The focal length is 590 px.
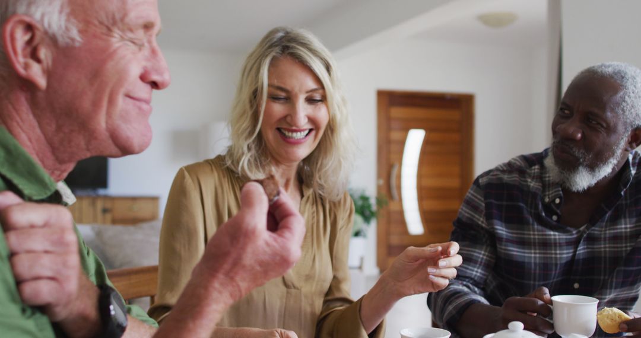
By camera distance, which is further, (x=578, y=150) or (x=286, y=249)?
(x=578, y=150)

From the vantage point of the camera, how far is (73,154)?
0.82 meters

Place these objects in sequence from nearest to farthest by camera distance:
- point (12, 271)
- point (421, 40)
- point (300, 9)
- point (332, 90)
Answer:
point (12, 271), point (332, 90), point (300, 9), point (421, 40)

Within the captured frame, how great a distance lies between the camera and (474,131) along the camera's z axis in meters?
7.59

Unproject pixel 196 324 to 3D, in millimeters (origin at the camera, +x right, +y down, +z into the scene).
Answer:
(-146, 184, 697)

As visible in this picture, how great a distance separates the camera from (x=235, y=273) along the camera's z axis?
0.71 meters

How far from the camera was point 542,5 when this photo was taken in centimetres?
567

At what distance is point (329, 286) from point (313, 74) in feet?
1.98

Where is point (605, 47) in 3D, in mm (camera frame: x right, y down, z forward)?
(1232, -527, 2551)

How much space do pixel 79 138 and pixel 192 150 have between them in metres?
6.96

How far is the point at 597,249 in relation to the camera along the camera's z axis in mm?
1747

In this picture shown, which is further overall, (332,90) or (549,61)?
(549,61)

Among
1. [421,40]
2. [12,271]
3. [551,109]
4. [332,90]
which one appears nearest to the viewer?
[12,271]

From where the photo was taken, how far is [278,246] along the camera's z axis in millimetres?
710

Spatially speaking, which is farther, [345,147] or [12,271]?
[345,147]

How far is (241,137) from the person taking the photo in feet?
5.53

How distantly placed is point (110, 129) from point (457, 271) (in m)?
1.25

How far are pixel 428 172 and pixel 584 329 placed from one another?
20.8ft

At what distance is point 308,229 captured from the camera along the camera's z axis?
170 cm

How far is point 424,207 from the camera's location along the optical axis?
7.52 meters

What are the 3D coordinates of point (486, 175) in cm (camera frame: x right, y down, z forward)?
(54, 2, 194)

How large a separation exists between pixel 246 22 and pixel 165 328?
589cm

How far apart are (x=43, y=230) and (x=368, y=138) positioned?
656cm
